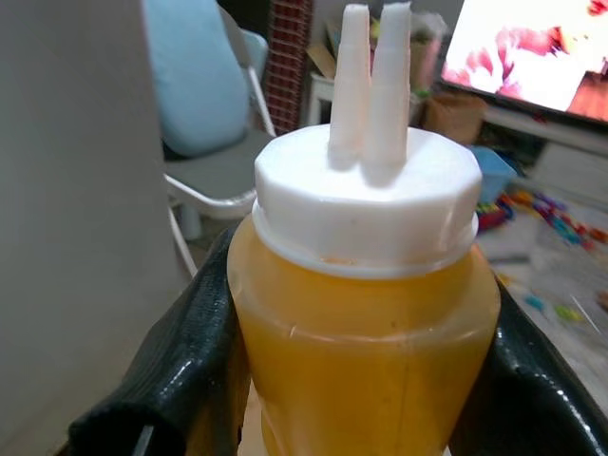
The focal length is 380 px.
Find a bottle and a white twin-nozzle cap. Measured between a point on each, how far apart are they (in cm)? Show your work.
Bottle: at (364, 289), depth ≈ 5.7 cm
White twin-nozzle cap: at (359, 206), depth ≈ 5.4 cm
Difference across the image ≈ 1.2 cm
Depth difference = 5.7 − 5.4 = 0.3 cm
Total distance = √(difference across the image² + depth difference²) = √(1.2² + 0.3²) = 1.2 cm
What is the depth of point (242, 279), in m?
0.07
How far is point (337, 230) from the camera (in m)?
0.06
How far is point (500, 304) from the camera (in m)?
0.06
